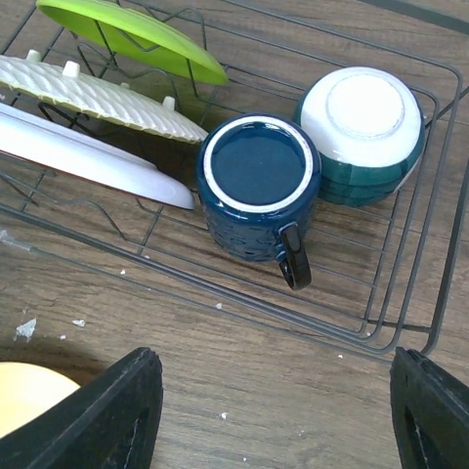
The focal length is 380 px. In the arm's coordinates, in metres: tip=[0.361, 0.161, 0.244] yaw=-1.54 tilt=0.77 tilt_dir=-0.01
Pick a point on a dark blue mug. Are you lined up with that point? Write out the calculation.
Dark blue mug: at (258, 163)
Spot straight below the gripper: (266, 368)
Gap right in the image ≈ -0.007 m
Gap up in the image ≈ 0.126 m
Image right, in the arm's axes = (cos(yaw), sin(yaw)) = (cos(-1.54), sin(-1.54)) = (0.031, -1.000)
Image up, in the arm's axes = (-sin(yaw), cos(yaw)) = (1.000, 0.031)
Move = gap right × image right + gap up × image up = -0.007 × (0.031, -1.000) + 0.126 × (1.000, 0.031) = (0.126, 0.011) m
Target = tip + move = (0.361, 0.161) + (0.126, 0.011) = (0.487, 0.172) m
Length of the move = √(0.126² + 0.011²) = 0.126 m
Lined up (within 0.02 m)? 0.126 ≥ 0.02, so no
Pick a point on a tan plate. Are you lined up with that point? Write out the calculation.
Tan plate: at (64, 87)
Spot straight below the gripper: (266, 368)
Gap right in the image ≈ -0.115 m
Gap up in the image ≈ 0.148 m
Image right, in the arm's axes = (cos(yaw), sin(yaw)) = (cos(-1.54), sin(-1.54)) = (0.031, -1.000)
Image up, in the arm's axes = (-sin(yaw), cos(yaw)) = (1.000, 0.031)
Move = gap right × image right + gap up × image up = -0.115 × (0.031, -1.000) + 0.148 × (1.000, 0.031) = (0.144, 0.120) m
Target = tip + move = (0.361, 0.161) + (0.144, 0.120) = (0.505, 0.281) m
Length of the move = √(0.144² + 0.120²) = 0.187 m
Lined up (within 0.02 m)? 0.187 ≥ 0.02, so no
